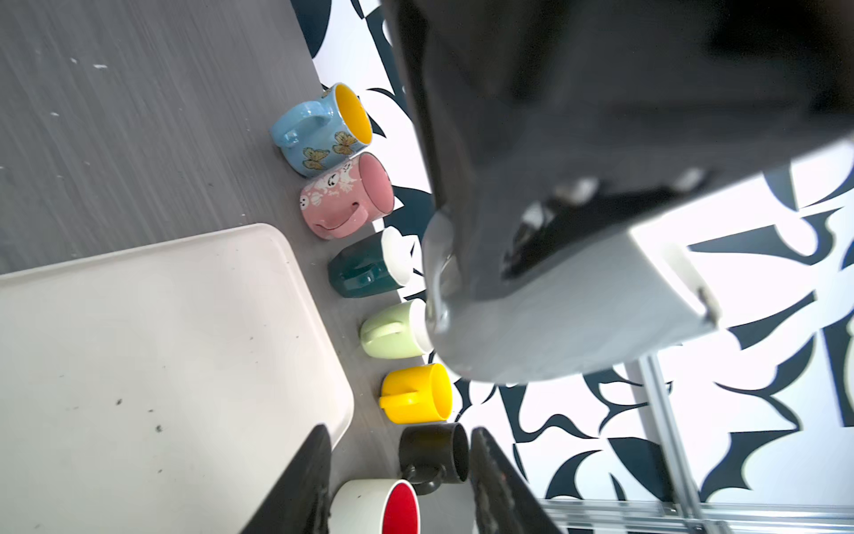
The camera sees the black mug at (434, 446) at a depth of 47.4 cm.
Looking through the camera, the yellow mug at (416, 399) is about 44.5 cm away.
Measured end to end, the yellow mug at (416, 399) is approximately 12.4 cm.
